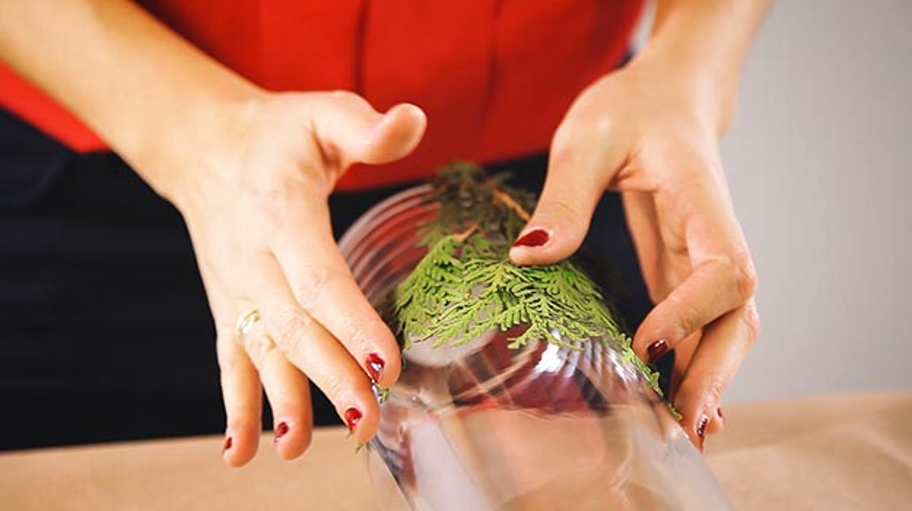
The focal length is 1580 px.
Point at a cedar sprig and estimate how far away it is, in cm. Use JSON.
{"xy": [492, 279], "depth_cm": 65.8}
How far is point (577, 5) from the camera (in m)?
0.911
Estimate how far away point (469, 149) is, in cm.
95.5
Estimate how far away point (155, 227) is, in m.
0.951
